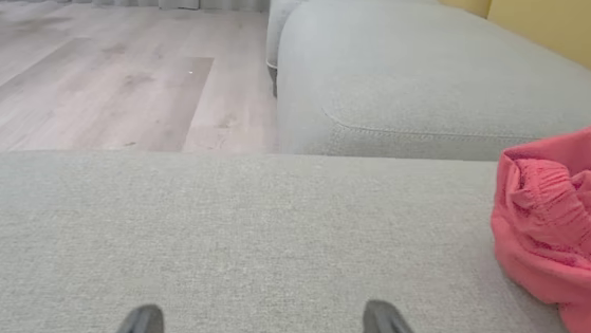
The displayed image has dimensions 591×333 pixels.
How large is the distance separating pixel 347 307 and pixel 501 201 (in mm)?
103

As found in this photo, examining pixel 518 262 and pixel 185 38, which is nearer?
pixel 518 262

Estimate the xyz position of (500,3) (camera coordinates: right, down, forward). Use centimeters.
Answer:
(58.8, -45.8, 164.6)

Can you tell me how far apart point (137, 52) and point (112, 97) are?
0.72 metres

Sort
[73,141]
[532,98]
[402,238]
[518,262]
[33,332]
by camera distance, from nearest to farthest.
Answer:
[33,332] < [518,262] < [402,238] < [532,98] < [73,141]

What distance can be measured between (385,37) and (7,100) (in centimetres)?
133.3

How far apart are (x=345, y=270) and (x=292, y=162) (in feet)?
0.59

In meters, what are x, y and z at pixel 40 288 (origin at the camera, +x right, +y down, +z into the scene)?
(-0.144, 0.067, 0.275)

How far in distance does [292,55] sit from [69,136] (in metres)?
0.71

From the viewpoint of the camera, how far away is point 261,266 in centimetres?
30.4

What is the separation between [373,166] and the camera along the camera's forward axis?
0.47 meters

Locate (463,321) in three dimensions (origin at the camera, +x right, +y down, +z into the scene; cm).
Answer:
(8.9, 8.2, 26.9)

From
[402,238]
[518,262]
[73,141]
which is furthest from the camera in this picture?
[73,141]

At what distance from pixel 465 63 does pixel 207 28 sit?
2459 millimetres

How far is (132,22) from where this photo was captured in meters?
3.21

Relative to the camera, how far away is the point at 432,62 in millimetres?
908

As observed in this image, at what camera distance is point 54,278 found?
0.935ft

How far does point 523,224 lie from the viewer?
0.27 m

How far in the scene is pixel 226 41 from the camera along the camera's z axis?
9.383ft

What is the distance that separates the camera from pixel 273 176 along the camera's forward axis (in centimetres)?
43.5

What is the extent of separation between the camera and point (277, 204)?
38.0 centimetres

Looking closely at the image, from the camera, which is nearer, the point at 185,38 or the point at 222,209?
the point at 222,209

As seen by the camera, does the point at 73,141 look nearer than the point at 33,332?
No
